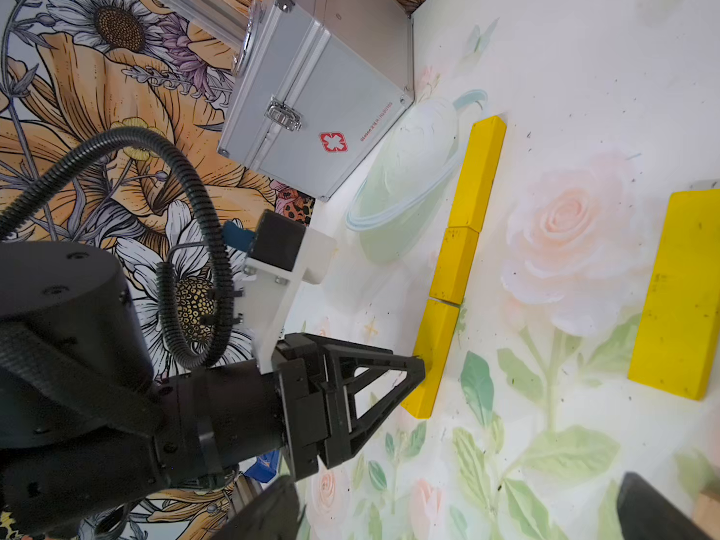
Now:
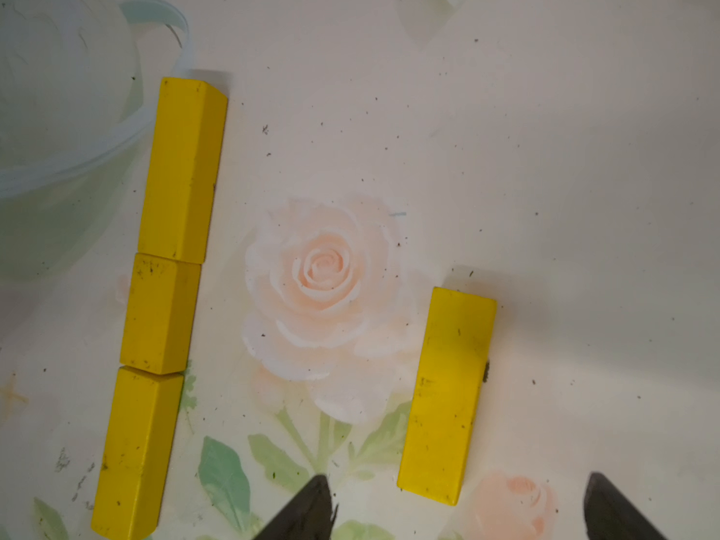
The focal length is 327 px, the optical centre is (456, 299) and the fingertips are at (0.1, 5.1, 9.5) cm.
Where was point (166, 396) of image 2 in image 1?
[450, 317]
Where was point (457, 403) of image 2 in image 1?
[698, 293]
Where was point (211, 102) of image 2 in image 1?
[497, 128]
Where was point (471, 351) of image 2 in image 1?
[715, 241]
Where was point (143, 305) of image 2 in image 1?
[445, 259]
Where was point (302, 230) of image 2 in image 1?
[550, 193]
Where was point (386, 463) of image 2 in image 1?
[614, 372]
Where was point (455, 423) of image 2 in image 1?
[696, 313]
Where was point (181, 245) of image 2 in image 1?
[471, 217]
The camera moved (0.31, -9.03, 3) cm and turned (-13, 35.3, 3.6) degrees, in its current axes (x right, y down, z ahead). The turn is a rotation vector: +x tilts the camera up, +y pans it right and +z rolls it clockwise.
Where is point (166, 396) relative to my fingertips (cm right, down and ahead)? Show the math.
Same point in image 1: (450, 317)
Lens distortion: small
Corrected for the turn = (450, 317) rotated by (13, -35.3, -3.6) degrees = (211, 243)
Disparity in y = 243 - 396 = -153 px
Pixels from centre = 243 - 299 = -56 px
Depth = (focal length × move down - pixels from centre × move ahead) / disparity = (327 × (-9.03) - (-56) × 3) / (-153) = (-2952.81 - (-168)) / (-153) = -2784.81 / (-153) = 18.2 cm
Right of the camera ≈ -16.2 cm
Down from the camera ≈ 5.0 cm
Offset = (right, down, depth) - fingertips = (-16.2, 5.0, 18.2) - (0.1, 5.1, 9.5) = (-16.3, -0.1, 8.7) cm
Between the fingers? no
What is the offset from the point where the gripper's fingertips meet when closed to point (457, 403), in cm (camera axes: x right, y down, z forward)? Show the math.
Same point in image 1: (698, 293)
Lens distortion: small
Corrected for the turn = (698, 293) rotated by (13, -35.3, -3.6) degrees = (463, 217)
Disparity in y = 217 - 403 = -186 px
Pixels from centre = 217 - 299 = -82 px
Depth = (focal length × move down - pixels from centre × move ahead) / disparity = (327 × (-9.03) - (-82) × 3) / (-186) = (-2952.81 - (-246)) / (-186) = -2706.81 / (-186) = 14.6 cm
Right of the camera ≈ 0.0 cm
Down from the camera ≈ 4.3 cm
Offset = (right, down, depth) - fingertips = (0.0, 4.3, 14.6) - (0.1, 5.1, 9.5) = (-0.1, -0.8, 5.1) cm
Between the fingers? no
